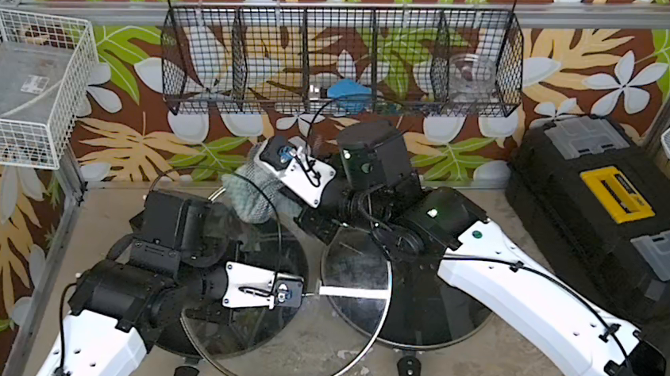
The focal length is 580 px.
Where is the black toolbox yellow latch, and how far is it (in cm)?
(610, 212), 95.0 cm
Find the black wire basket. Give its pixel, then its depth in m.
(287, 48), 1.012 m
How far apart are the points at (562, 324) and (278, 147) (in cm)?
34.2
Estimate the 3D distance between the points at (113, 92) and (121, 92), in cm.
1.6
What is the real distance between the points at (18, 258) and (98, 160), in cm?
28.6
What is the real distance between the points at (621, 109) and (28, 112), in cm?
105.1
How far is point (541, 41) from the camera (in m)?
1.013
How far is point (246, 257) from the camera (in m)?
0.689
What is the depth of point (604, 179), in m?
1.011
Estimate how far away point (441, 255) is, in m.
0.566
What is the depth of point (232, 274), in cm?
67.4
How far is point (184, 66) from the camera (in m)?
1.002
